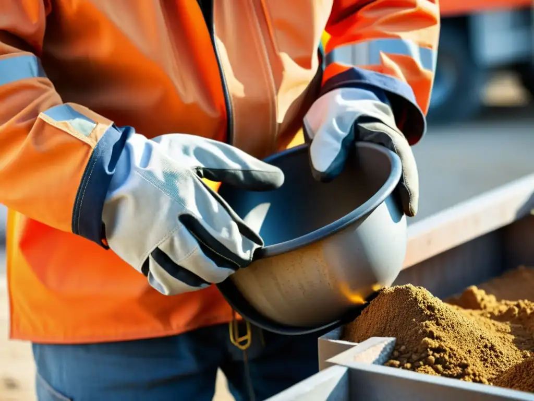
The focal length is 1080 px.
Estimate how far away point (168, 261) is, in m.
0.940
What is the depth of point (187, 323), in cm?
108.5
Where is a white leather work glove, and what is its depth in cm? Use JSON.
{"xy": [182, 210], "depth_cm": 92.5}
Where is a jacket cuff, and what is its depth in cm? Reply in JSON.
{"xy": [97, 185], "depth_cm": 92.9}
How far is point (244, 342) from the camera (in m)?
1.112
